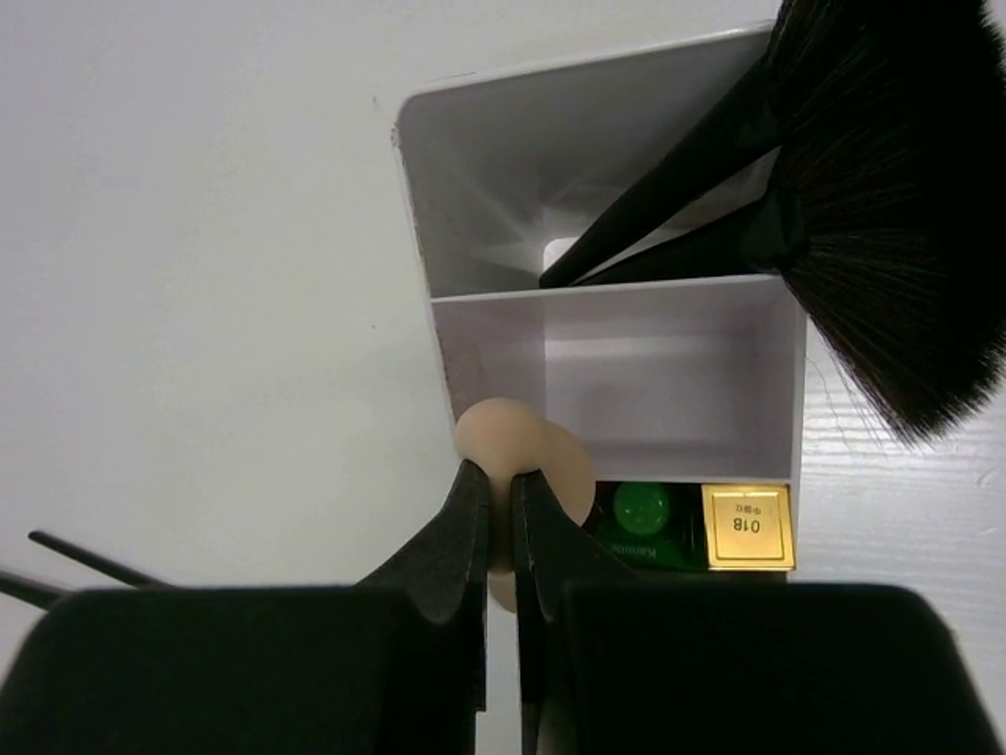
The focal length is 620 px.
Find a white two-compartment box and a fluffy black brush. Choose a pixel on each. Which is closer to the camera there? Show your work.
White two-compartment box: pixel (676, 378), depth ≈ 25.5 cm
Fluffy black brush: pixel (877, 219), depth ≈ 10.9 cm
Comparison: 10.9 < 25.5
Closer: fluffy black brush
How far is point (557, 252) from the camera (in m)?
0.270
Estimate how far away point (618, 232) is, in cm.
19.1
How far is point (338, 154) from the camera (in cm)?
31.0
